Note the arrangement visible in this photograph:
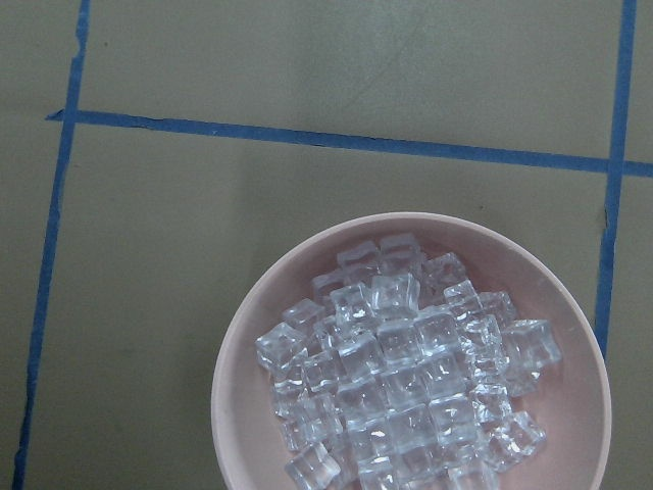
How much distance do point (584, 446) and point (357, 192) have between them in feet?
0.68

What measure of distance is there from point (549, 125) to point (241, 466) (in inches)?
11.90

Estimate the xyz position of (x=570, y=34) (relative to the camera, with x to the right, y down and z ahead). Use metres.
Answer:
(0.175, -0.151, 0.339)

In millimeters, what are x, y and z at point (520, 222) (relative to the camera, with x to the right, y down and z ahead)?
(137, -15, 336)

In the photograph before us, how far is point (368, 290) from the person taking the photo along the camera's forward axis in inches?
11.01

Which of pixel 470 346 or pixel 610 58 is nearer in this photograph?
pixel 470 346

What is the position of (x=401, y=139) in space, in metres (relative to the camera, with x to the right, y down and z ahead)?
(0.054, -0.076, 0.344)

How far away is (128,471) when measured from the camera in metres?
0.34

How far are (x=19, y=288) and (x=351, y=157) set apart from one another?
0.885 feet

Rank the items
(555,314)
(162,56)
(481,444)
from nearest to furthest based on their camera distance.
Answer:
(555,314), (481,444), (162,56)

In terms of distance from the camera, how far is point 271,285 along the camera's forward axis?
0.26 m

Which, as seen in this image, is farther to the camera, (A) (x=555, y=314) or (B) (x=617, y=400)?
(B) (x=617, y=400)

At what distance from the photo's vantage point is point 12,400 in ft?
1.16

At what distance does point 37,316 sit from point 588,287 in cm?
40.4

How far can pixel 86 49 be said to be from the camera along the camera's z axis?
1.190 feet

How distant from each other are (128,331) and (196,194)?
4.47 inches

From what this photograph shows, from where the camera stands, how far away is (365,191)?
0.34m

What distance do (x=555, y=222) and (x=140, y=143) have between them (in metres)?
0.31

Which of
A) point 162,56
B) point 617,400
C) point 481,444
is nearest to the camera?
point 481,444

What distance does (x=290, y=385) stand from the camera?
0.972ft

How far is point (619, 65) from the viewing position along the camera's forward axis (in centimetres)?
33.6

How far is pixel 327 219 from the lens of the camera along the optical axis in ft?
1.13
